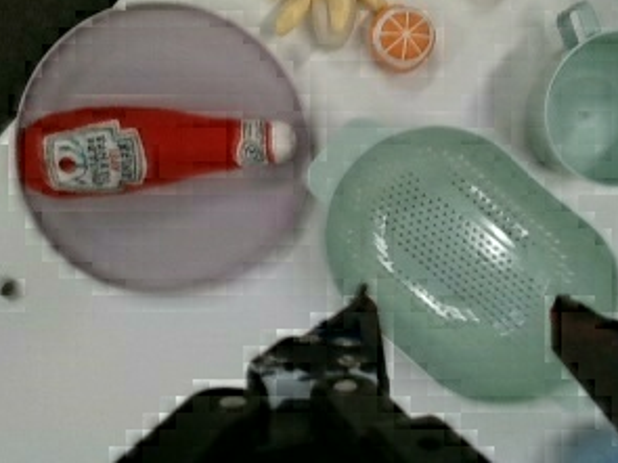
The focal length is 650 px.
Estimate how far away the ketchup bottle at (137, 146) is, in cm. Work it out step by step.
Physical span ≈ 22.5 cm
Edge pixels: (22, 157), (293, 133)
Span in the image = √((293 − 22)² + (157 − 133)²) = 272 px
Distance = focal length × physical span / span in the image = 650 × 22.5 / 272 = 53.8 cm
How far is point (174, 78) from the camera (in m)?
0.575
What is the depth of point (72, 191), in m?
0.538
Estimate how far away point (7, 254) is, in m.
0.578
